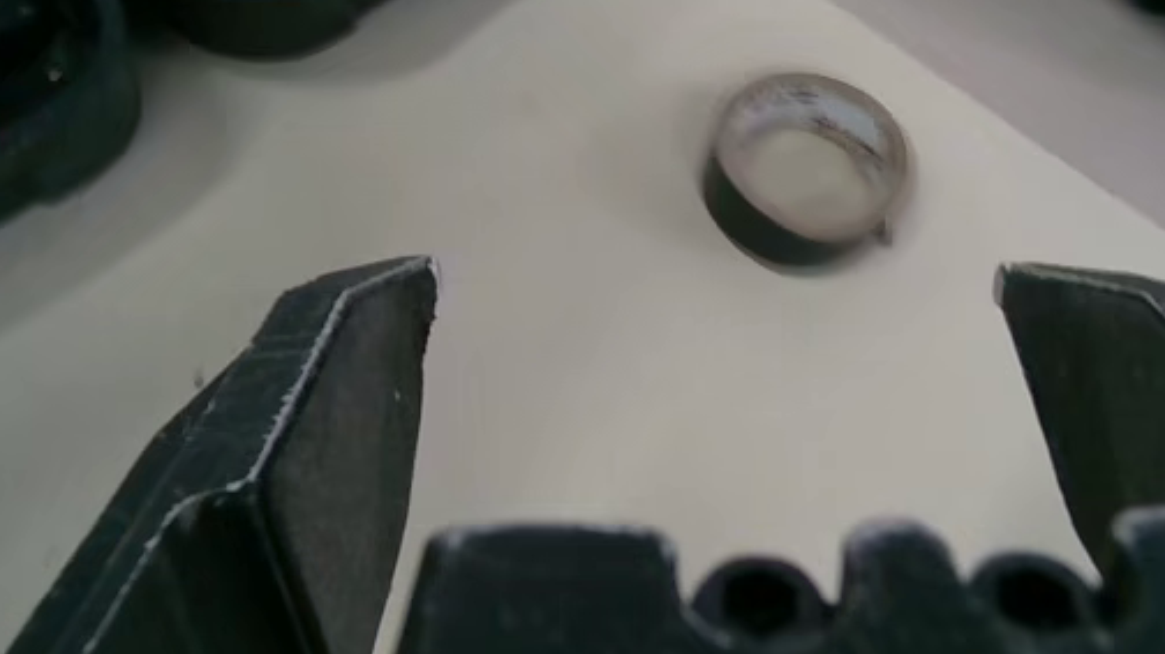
Prompt: If the tape roll must leave the photo by the nearest side, which way does it travel, left or right?
Response: right

Prompt: If the gripper is at the image centre, which way, left or right, must it move in the image to get away from the tape roll?
Response: left

